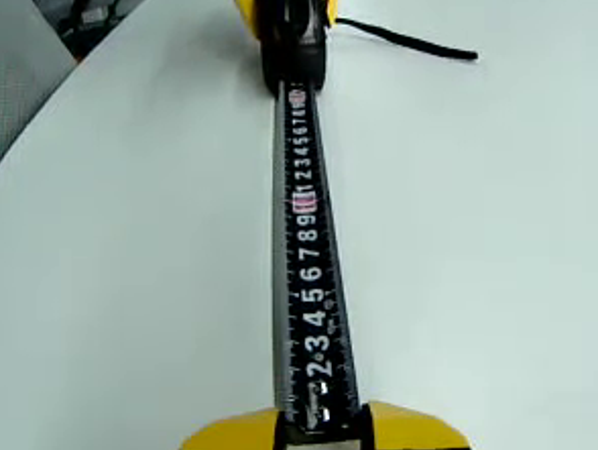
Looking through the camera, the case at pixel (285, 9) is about 0.248 meters away.
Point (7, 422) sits 0.135 meters from the camera.
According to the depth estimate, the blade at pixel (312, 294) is 0.153 meters from the camera.
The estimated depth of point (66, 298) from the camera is 0.180 meters.
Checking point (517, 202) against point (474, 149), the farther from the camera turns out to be point (474, 149).
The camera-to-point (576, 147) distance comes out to 0.227 meters.
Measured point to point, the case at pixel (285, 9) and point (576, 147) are 0.205 meters apart.
